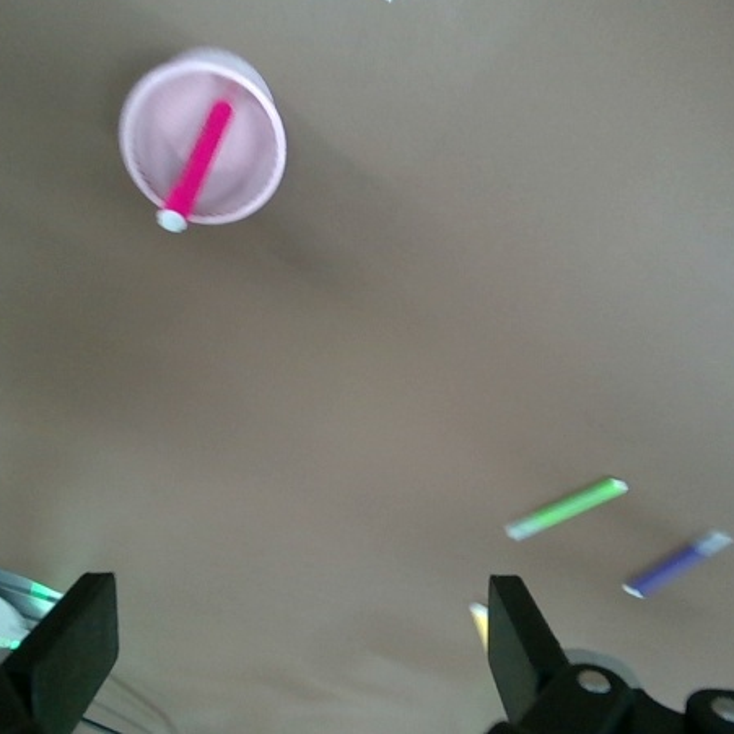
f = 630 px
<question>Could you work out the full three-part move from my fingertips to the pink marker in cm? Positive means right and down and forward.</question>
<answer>-8.6, -12.8, 21.4</answer>
